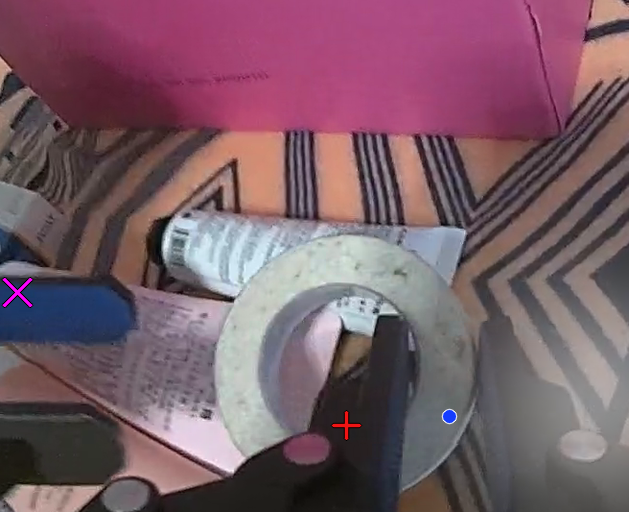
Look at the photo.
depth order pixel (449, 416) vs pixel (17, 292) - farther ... Pixel (17, 292)
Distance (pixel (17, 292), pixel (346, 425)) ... 0.098 metres
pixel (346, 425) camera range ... 0.091 metres
